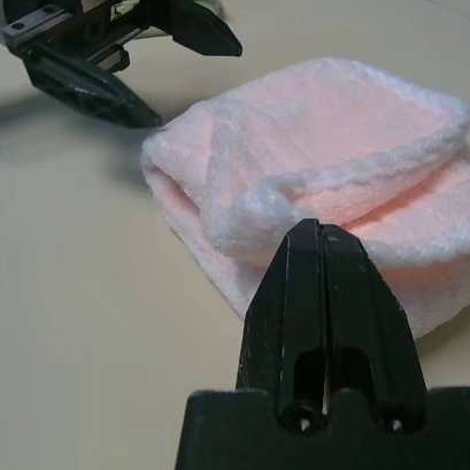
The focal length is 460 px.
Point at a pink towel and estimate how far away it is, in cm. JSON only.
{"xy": [338, 141], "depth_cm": 19.9}
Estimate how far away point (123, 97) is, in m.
0.228
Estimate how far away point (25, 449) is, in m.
0.166
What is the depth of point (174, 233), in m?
0.252
